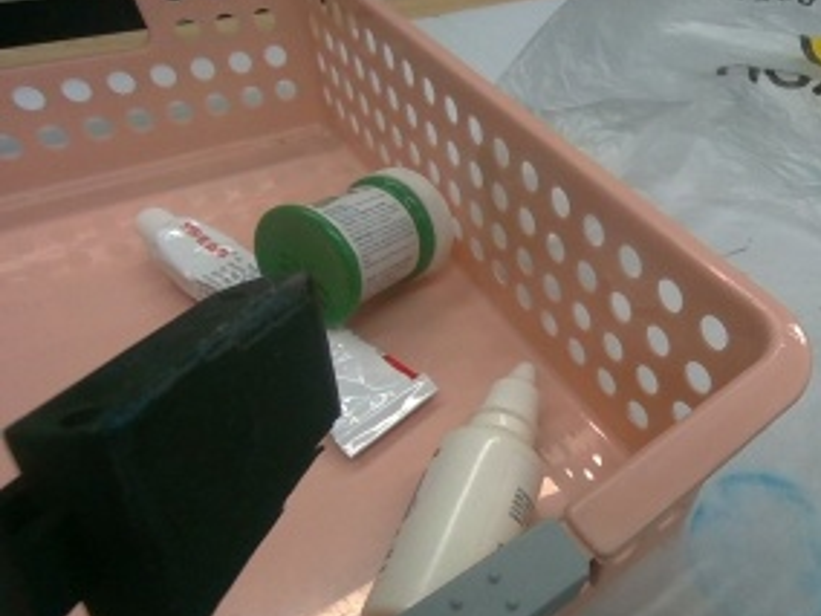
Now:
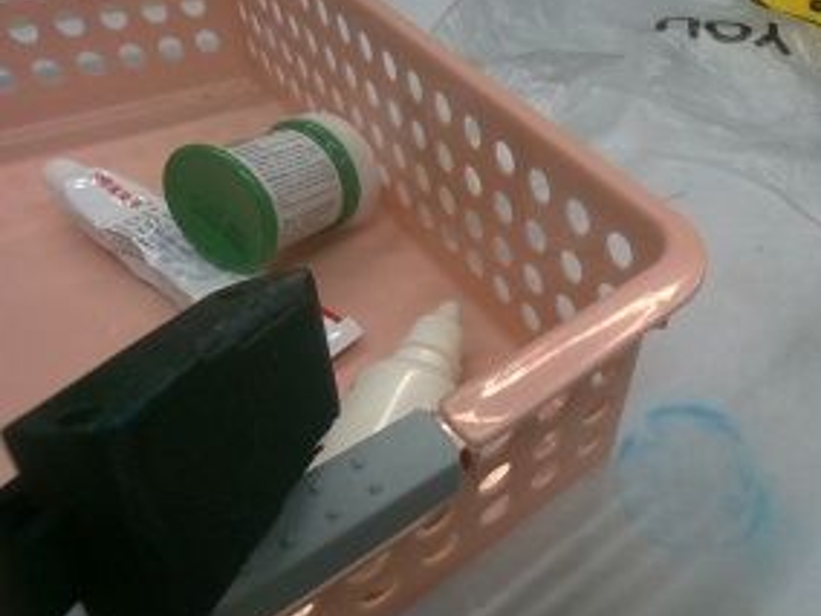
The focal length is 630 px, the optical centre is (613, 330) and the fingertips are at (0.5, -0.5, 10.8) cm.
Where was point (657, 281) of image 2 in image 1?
[767, 383]
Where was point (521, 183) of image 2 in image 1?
[610, 256]
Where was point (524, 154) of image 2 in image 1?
[616, 230]
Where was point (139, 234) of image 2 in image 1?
[224, 284]
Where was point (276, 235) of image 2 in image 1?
[359, 292]
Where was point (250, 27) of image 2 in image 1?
[327, 77]
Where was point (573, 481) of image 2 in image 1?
[647, 552]
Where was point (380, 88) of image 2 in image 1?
[462, 149]
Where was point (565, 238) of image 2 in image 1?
[653, 314]
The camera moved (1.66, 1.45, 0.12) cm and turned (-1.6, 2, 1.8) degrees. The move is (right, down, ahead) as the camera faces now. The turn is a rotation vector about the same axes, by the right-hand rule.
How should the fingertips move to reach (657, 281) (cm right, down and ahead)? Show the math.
Same point in image 1: (767, 383)
Lens distortion: small
Corrected for the turn = (767, 383) rotated by (1.6, -2, -1.8) degrees = (745, 361)
Parallax in x = 745 − 657 = 88 px
Pixels from centre = 745 − 613 = 132 px
Depth = (focal length × move right − pixels from centre × move ahead) ÷ parallax = (630 × 1.66 − 132 × 0.12) ÷ 88 = (1045.8 − 15.84) ÷ 88 = 1029.96 ÷ 88 = 11.7 cm
Right of the camera = (x − centre x) × depth ÷ focal length = (657 − 613) × 11.7 ÷ 630 = 0.8 cm
Down from the camera = (y − centre y) × depth ÷ focal length = (281 − 330) × 11.7 ÷ 630 = -0.9 cm
From the fingertips = (right, down, depth) − fingertips = (0.8, -0.9, 11.7) − (0.5, -0.5, 10.8) = (0.3, -0.4, 0.9) cm
Between the fingers? maybe
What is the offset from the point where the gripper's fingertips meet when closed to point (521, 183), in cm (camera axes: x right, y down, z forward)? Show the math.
Same point in image 1: (610, 256)
Lens distortion: small
Corrected for the turn = (610, 256) rotated by (1.6, -2, -1.8) degrees = (585, 239)
Parallax in x = 585 − 521 = 64 px
Pixels from centre = 585 − 613 = -28 px
Depth = (focal length × move right − pixels from centre × move ahead) ÷ parallax = (630 × 1.66 − (-28) × 0.12) ÷ 64 = (1045.8 − (-3.36)) ÷ 64 = 1049.16 ÷ 64 = 16.4 cm
Right of the camera = (x − centre x) × depth ÷ focal length = (521 − 613) × 16.4 ÷ 630 = -2.4 cm
Down from the camera = (y − centre y) × depth ÷ focal length = (183 − 330) × 16.4 ÷ 630 = -3.8 cm
From the fingertips = (right, down, depth) − fingertips = (-2.4, -3.8, 16.4) − (0.5, -0.5, 10.8) = (-2.9, -3.3, 5.6) cm
Between the fingers? no
